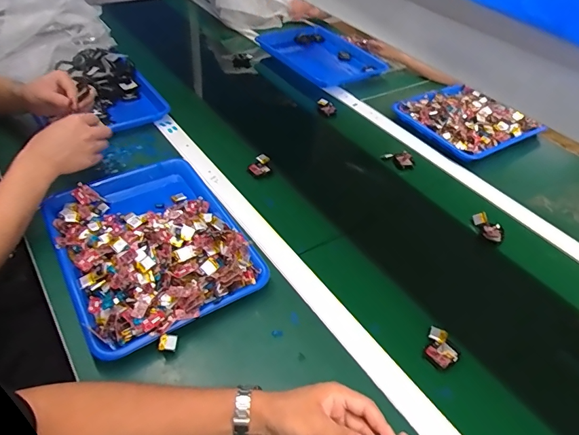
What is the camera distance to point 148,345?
49.7 cm

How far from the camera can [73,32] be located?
0.95 metres

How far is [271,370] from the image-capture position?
1.723ft

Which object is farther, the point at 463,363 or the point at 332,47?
the point at 332,47

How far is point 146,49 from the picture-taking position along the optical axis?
128.3 cm

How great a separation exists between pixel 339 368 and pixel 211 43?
52.22 inches

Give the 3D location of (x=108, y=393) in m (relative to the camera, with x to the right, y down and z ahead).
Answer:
(-0.184, 0.179, 0.414)

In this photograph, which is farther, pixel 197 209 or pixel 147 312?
pixel 197 209

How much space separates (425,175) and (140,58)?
94.9cm

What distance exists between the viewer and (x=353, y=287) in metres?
0.61

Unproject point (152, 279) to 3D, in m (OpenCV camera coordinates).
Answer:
(-0.185, 0.084, 0.549)

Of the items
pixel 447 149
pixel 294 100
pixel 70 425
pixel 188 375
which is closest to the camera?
pixel 70 425

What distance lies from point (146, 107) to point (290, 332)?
0.61 meters

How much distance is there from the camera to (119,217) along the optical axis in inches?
26.02

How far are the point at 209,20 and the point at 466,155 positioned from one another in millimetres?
1054

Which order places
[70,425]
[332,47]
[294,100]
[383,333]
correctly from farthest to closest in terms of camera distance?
[294,100] → [332,47] → [383,333] → [70,425]

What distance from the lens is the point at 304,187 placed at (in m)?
1.54

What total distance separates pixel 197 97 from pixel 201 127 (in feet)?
0.34

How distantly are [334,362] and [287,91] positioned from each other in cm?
96.2

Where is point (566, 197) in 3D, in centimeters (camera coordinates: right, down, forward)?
(53.9, -3.9, 79.4)

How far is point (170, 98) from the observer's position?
137.7cm

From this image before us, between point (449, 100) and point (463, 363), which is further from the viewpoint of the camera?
point (449, 100)

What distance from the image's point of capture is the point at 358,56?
1.14m
